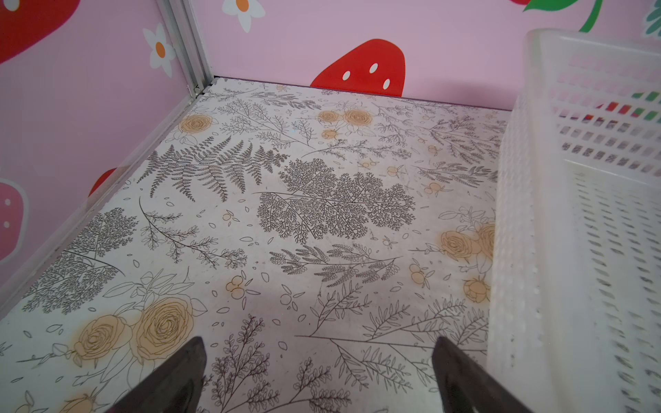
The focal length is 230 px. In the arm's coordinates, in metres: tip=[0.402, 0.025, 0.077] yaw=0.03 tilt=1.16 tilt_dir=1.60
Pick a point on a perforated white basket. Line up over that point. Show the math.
Perforated white basket: pixel (590, 234)
Going straight down, the gripper lands at: (318, 376)
Gap right in the image ≈ 0.249 m
Gap up in the image ≈ 0.101 m
Image right, in the arm's axes = (cos(yaw), sin(yaw)) = (cos(0.03), sin(0.03)) = (1.000, 0.030)
Image up, in the arm's axes = (-sin(yaw), cos(yaw)) = (-0.030, 1.000)
Move = gap right · image right + gap up · image up = 0.249 · (1.000, 0.030) + 0.101 · (-0.030, 1.000) = (0.246, 0.108) m
Goal = tip + move = (0.402, 0.025) + (0.246, 0.108) = (0.648, 0.133) m
Length of the move = √(0.246² + 0.108²) = 0.269 m
Lined up already (within 0.02 m)? 0.269 ≥ 0.02, so no
